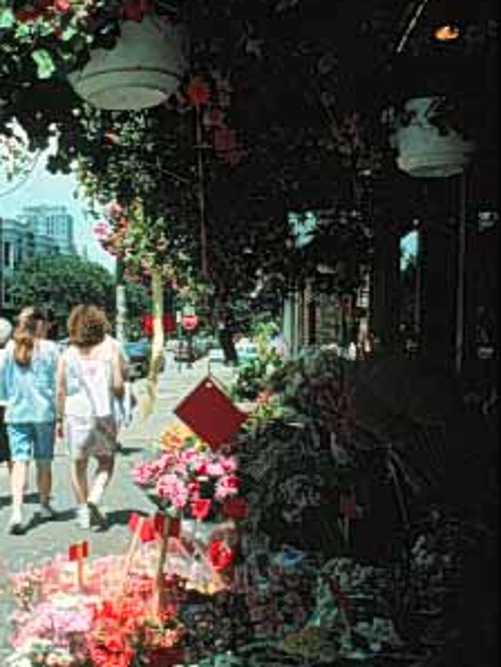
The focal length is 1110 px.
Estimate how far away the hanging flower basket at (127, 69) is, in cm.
302.1
